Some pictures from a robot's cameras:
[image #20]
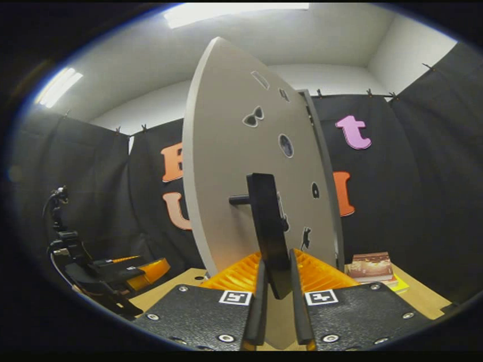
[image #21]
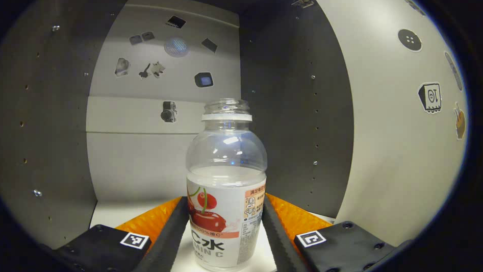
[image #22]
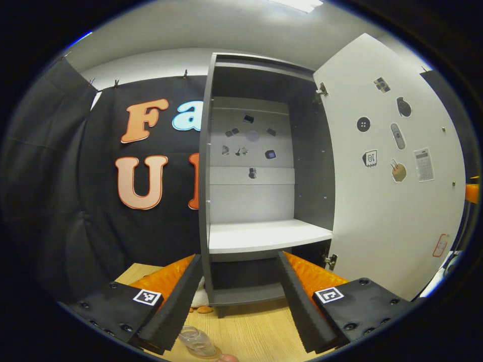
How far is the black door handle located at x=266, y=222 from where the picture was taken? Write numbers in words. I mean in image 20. five inches
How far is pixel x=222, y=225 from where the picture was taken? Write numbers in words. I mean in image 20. five inches
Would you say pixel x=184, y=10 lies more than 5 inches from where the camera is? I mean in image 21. yes
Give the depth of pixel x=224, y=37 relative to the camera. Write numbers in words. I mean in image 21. fifteen inches
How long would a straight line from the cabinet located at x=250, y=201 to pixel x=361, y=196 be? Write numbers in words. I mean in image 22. sixteen inches
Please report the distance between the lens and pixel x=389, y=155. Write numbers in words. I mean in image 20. thirty inches
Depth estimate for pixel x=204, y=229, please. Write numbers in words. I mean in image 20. five inches
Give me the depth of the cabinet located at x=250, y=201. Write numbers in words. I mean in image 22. twenty-four inches
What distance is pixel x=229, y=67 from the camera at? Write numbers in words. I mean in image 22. fifteen inches
